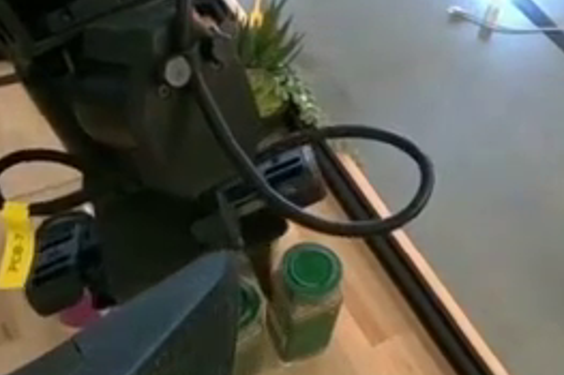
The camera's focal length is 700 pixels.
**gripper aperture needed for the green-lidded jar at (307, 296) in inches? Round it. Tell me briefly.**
2 inches

